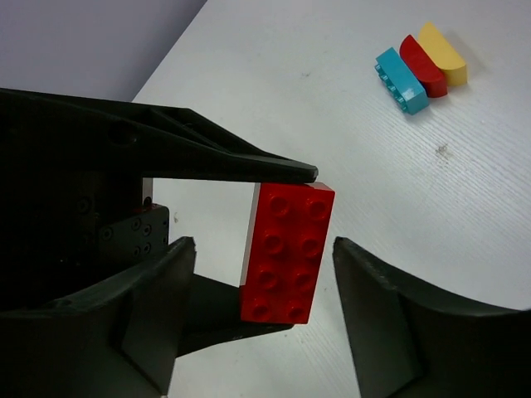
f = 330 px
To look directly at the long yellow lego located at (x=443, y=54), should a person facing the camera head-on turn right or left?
left

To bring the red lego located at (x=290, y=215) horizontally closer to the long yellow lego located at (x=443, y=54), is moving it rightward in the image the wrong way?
no

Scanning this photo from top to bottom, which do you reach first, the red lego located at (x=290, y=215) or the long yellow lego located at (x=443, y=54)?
the long yellow lego

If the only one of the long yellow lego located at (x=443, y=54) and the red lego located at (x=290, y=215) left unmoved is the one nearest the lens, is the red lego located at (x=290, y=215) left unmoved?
yes

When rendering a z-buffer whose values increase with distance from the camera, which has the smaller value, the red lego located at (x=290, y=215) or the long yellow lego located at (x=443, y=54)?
the red lego

